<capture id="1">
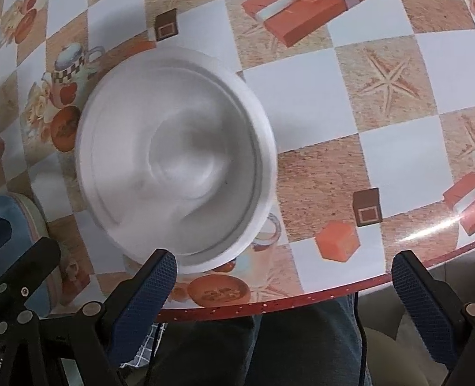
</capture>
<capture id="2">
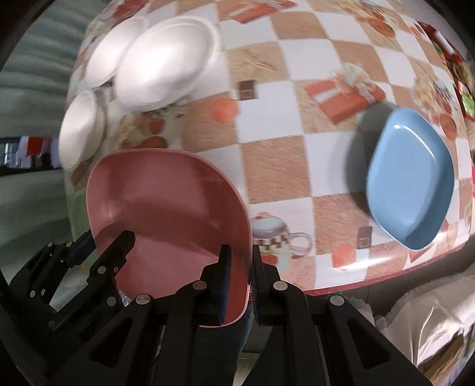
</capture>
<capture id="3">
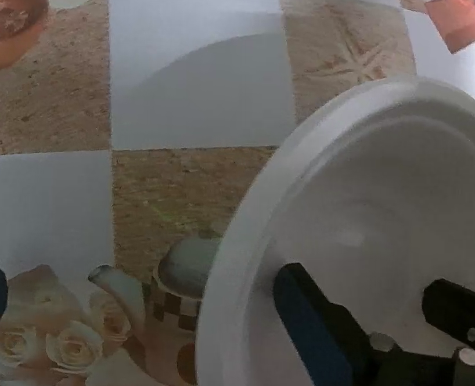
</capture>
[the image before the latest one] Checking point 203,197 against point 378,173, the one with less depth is point 203,197.
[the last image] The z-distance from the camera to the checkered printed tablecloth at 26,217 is 10.7 cm.
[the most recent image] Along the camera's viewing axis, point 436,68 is 14.5 cm out.
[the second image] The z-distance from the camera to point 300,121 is 19.8 cm.
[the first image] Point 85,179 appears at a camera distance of 16.3 cm.
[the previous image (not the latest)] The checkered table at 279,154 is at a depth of 21.1 cm.
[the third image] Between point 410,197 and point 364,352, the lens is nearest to point 364,352.
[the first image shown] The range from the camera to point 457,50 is 13.4 cm.
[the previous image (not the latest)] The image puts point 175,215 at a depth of 13.3 cm.
